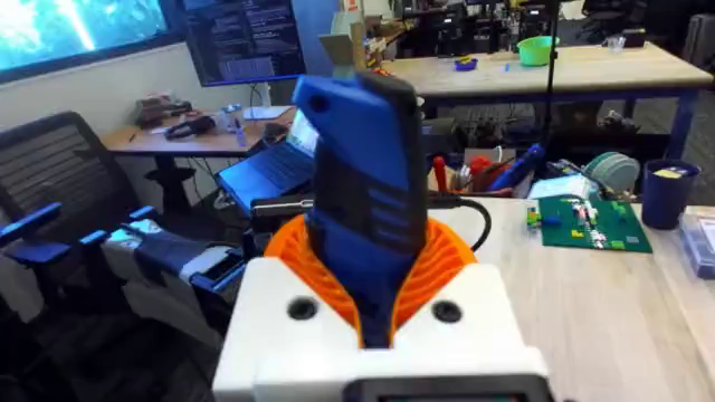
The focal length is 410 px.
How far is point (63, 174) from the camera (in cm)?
162.8
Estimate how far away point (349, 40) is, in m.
2.203
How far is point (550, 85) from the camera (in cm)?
187.1
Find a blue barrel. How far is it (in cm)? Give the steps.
Location: (666, 191)
Endpoints: (649, 226), (676, 160)
Span in pixels = sqrt((676 - 649)^2 + (226 - 160)^2) = 71 px
Real span: about 12.4 cm
Depth = focal length * real span / span in pixels = 410 * 12.4 / 71 = 71.6 cm
